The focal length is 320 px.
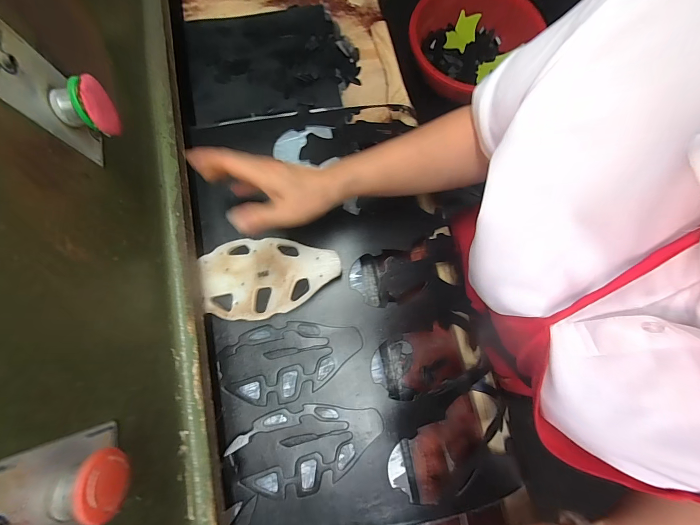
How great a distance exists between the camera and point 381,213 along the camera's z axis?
0.46 m

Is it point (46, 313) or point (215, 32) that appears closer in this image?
point (46, 313)

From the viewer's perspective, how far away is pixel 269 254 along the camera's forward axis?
1.323 feet

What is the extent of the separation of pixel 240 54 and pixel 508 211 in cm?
52.7

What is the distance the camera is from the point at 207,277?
397mm

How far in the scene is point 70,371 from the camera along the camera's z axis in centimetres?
21.5

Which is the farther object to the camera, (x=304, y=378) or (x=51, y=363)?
(x=304, y=378)

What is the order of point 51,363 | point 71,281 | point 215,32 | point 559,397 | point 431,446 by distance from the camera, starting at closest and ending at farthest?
point 51,363
point 71,281
point 559,397
point 431,446
point 215,32

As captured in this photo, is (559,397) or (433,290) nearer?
(559,397)

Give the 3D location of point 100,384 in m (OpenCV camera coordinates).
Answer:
(-0.184, 0.090, 0.237)

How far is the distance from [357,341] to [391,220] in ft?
0.58

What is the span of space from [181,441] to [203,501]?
0.06 metres

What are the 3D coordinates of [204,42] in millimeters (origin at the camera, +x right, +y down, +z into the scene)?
(-251, -378, 552)

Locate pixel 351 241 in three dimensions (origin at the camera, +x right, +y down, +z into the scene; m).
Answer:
(0.002, -0.029, 0.438)

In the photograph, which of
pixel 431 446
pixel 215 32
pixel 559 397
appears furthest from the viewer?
pixel 215 32

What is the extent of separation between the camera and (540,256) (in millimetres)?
247

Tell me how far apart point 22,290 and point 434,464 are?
45.3cm

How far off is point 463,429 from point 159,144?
53.6cm

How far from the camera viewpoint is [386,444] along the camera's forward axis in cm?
37.7

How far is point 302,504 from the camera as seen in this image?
36.4 centimetres

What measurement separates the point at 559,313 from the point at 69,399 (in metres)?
0.34

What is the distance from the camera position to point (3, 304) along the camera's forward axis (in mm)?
176

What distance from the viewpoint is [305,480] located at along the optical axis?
36.9cm
